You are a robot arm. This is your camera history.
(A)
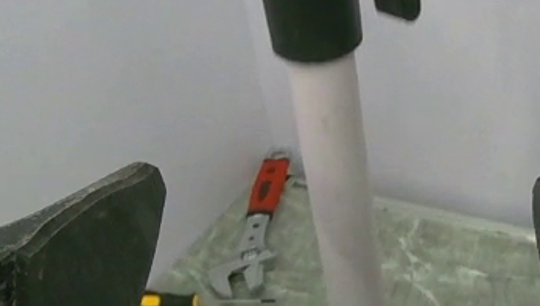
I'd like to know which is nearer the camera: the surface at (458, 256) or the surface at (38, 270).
The surface at (38, 270).
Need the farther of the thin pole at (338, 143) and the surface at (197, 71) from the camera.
The surface at (197, 71).
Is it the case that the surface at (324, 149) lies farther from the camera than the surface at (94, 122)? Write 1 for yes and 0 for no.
0
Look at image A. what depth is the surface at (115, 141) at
~0.664 metres.
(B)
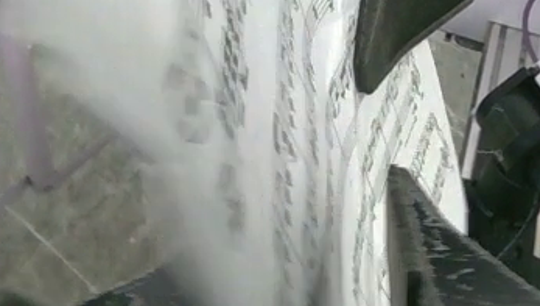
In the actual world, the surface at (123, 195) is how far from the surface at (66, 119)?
~0.108 metres.
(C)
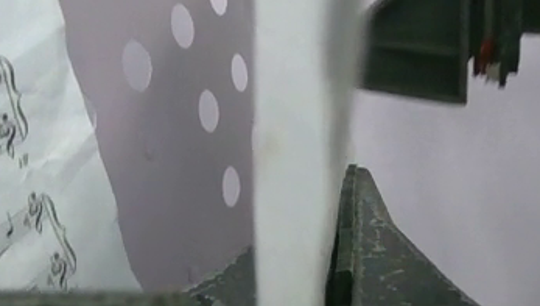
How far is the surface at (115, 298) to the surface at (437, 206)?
~0.729 metres.
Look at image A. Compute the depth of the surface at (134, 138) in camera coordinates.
~0.682 metres.
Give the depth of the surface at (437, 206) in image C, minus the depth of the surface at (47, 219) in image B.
0.137 metres.
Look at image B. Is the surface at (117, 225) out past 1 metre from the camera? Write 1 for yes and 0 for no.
0
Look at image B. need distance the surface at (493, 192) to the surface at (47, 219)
~0.383 metres.
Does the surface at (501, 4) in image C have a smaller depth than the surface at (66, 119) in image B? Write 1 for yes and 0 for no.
1
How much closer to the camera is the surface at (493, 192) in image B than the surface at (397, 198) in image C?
0.158 metres.
